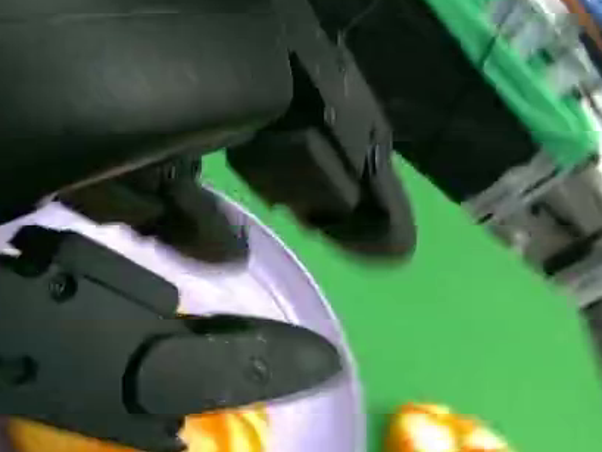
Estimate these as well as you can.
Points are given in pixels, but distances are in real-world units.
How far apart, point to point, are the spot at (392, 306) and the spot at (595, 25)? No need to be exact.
Looks like 74 centimeters.

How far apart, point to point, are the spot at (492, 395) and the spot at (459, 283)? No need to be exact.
Looks like 11 centimeters.

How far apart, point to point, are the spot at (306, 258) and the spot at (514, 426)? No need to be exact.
Looks like 21 centimeters.

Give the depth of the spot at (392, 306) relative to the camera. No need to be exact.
Estimated at 42 centimeters.

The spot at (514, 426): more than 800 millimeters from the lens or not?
No.

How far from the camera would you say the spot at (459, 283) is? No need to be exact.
It's 51 centimeters away.

